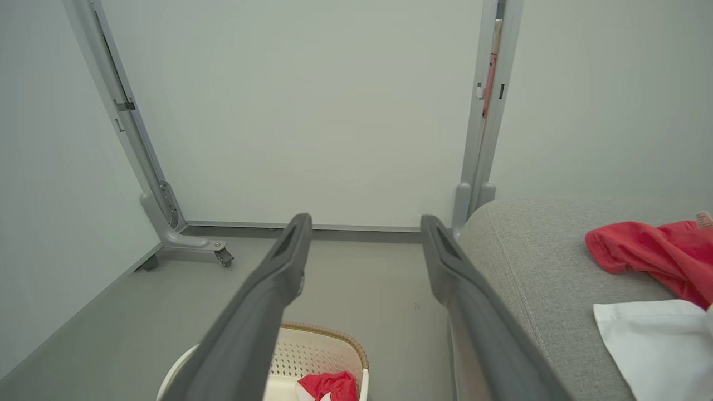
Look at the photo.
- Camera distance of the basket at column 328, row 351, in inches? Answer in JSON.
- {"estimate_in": 19.0}
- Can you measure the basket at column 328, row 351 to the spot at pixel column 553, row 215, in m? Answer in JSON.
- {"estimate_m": 0.428}
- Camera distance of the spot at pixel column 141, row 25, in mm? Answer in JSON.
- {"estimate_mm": 680}
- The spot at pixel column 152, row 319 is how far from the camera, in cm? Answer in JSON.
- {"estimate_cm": 70.3}
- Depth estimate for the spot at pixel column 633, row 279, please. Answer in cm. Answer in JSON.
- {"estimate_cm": 26.9}
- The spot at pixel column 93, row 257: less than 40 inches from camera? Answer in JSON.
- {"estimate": true}
